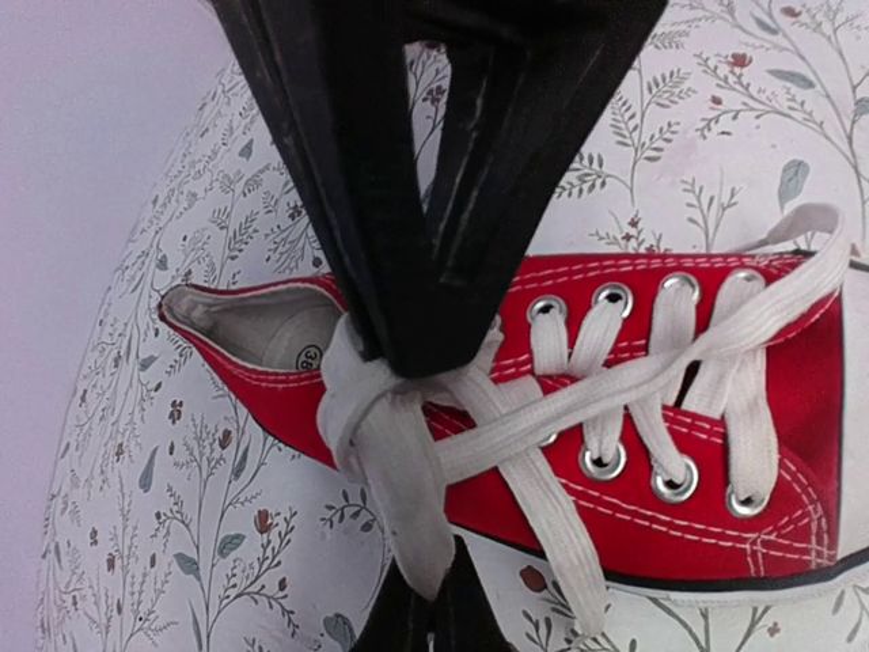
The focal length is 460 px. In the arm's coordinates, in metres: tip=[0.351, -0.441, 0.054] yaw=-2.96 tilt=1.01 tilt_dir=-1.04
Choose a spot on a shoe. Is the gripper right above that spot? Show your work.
Shoe: pixel (680, 390)
Going straight down, the gripper lands at: (507, 548)
Offset right in the image ≈ 0.056 m
Offset up in the image ≈ 0.030 m
Image right, in the arm's axes = (cos(yaw), sin(yaw)) = (cos(-2.96), sin(-2.96)) = (-0.984, -0.181)
Image up, in the arm's axes = (-sin(yaw), cos(yaw)) = (0.181, -0.984)
Move = offset right * image right + offset up * image up = 0.056 * (-0.984, -0.181) + 0.030 * (0.181, -0.984) = (-0.050, -0.040) m
Goal = tip + move = (0.351, -0.441) + (-0.050, -0.040) = (0.301, -0.481) m
Length of the move = sqrt((-0.050)^2 + (-0.040)^2) = 0.064 m
Lined up (within 0.02 m)? 0.064 >= 0.02, so no
